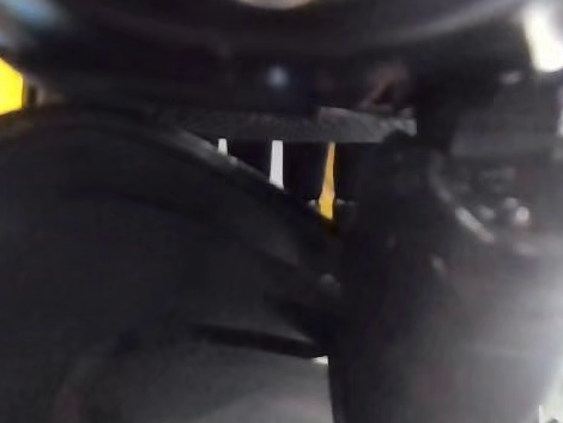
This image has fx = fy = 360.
distance from camera to the spot at pixel (246, 200)	69mm.
3D dist the spot at pixel (246, 200) to the spot at pixel (131, 185)	21mm.
nearer item, the spot at pixel (188, 296) vs the spot at pixel (284, 5)	The spot at pixel (284, 5).
the spot at pixel (46, 349) depth from viewpoint	68mm.
measured depth of the spot at pixel (407, 95)	52mm.
the spot at pixel (131, 185) range from camera	64mm.
